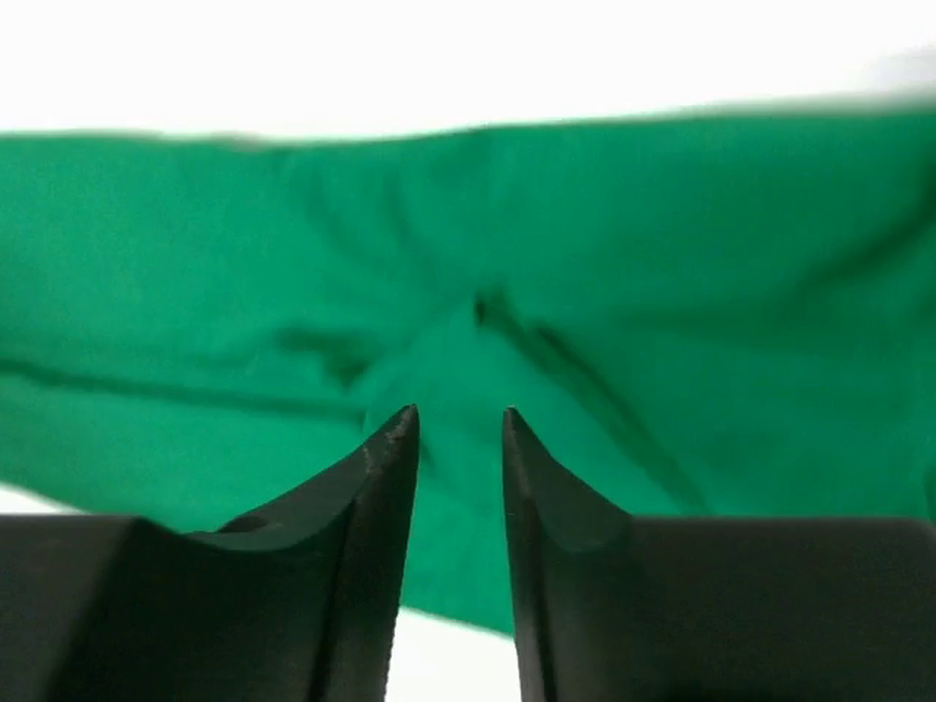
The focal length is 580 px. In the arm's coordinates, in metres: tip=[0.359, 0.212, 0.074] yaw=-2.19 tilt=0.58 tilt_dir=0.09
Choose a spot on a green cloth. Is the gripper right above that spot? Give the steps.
Green cloth: at (696, 296)
Where the gripper would land: (525, 342)
Error right in the picture ≈ 0.051 m
Error up in the picture ≈ 0.023 m
Picture right, in the arm's axes = (cos(yaw), sin(yaw)) = (cos(-2.19), sin(-2.19)) = (-0.580, -0.814)
Picture up, in the arm's axes = (-sin(yaw), cos(yaw)) = (0.814, -0.580)
Move = error right × picture right + error up × picture up = 0.051 × (-0.580, -0.814) + 0.023 × (0.814, -0.580) = (-0.011, -0.055) m
Target = tip + move = (0.359, 0.212) + (-0.011, -0.055) = (0.348, 0.157) m
Length of the move = √((-0.011)² + (-0.055)²) = 0.056 m
Lined up (within 0.02 m)? 0.056 ≥ 0.02, so no
